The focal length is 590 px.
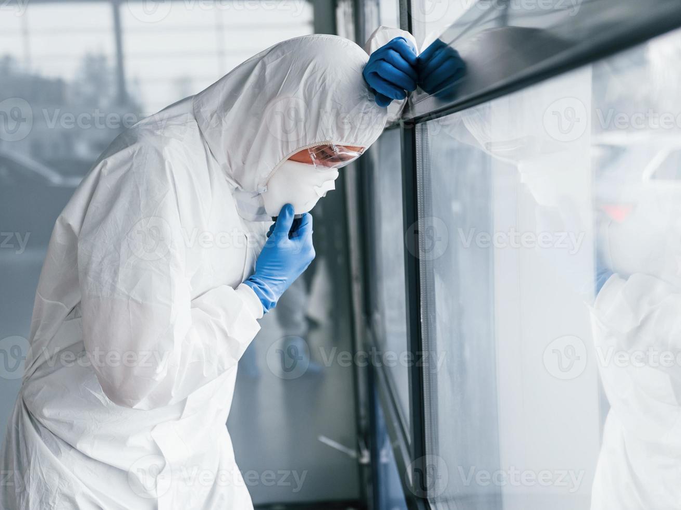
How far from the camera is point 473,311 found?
3.10 feet

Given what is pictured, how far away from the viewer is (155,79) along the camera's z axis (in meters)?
2.52

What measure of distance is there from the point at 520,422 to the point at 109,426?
737 millimetres

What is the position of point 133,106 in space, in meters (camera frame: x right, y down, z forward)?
(-0.89, -0.64, 2.53)

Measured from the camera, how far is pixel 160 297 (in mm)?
893

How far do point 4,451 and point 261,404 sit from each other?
61.5 inches

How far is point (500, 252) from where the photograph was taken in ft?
2.60

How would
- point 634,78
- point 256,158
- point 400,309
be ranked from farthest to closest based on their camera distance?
point 400,309
point 256,158
point 634,78

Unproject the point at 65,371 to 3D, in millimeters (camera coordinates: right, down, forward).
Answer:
(-517, 220, 1102)

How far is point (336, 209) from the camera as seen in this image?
267 centimetres

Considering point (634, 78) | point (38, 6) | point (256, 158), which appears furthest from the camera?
point (38, 6)

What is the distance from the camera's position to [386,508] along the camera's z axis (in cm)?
236

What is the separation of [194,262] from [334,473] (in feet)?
6.72

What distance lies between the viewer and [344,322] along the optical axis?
108 inches

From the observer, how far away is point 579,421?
1.91ft

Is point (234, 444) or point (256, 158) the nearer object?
point (256, 158)

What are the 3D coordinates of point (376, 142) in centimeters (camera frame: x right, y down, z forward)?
(12, -37, 198)

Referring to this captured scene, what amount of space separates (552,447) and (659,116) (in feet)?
1.38

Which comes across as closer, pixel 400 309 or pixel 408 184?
pixel 408 184

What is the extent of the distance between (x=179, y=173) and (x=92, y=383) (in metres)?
0.43

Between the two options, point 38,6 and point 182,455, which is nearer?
point 182,455

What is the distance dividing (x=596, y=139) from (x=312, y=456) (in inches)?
100

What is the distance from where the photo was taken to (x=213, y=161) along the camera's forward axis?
1123 millimetres
